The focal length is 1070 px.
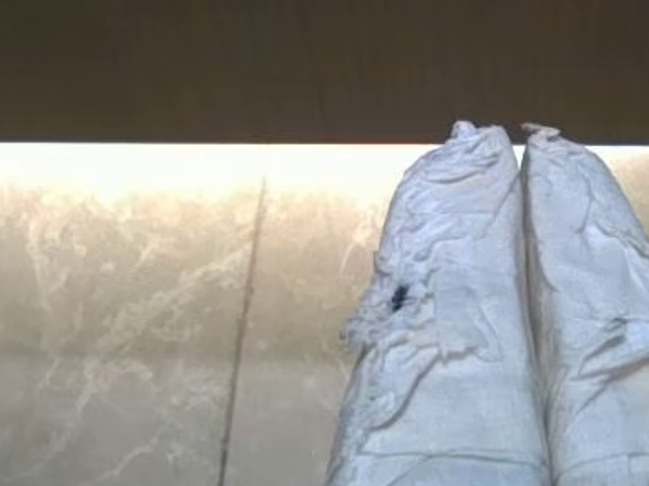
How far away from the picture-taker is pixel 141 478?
2.587ft

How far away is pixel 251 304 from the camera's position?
2.796 ft

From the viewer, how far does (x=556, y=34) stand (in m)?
0.575

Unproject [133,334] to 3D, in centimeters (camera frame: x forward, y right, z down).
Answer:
(85.5, -14.5, 7.2)

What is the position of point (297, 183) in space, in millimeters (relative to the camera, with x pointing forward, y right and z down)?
(912, -19, -50)

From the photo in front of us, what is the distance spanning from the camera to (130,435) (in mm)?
808

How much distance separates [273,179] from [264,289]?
10.8 centimetres

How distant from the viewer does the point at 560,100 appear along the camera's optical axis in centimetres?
62.7

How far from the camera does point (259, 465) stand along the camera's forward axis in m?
0.780

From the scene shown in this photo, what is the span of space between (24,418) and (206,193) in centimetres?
23.2

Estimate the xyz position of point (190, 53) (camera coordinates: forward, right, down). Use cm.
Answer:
(62.1, -7.4, -10.8)

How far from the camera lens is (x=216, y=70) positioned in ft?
2.082

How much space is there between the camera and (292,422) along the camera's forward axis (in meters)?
0.794

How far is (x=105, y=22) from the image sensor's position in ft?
1.982
